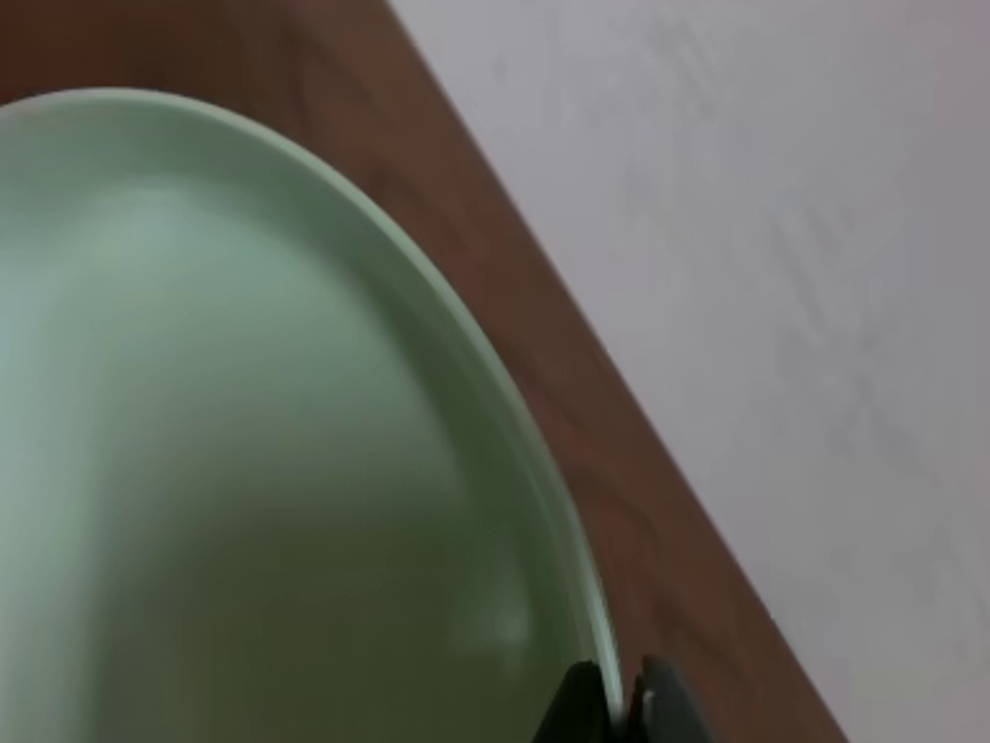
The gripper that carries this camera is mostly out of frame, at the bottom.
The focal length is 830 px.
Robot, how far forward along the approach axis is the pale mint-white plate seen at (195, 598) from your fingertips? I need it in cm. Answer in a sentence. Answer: The remaining forward travel before the fingers are even with the pale mint-white plate seen at (195, 598) is 3 cm.
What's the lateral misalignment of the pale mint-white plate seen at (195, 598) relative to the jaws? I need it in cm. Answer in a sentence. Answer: Seen from the wrist camera, the pale mint-white plate seen at (195, 598) is offset from the fingertips by 6 cm left.
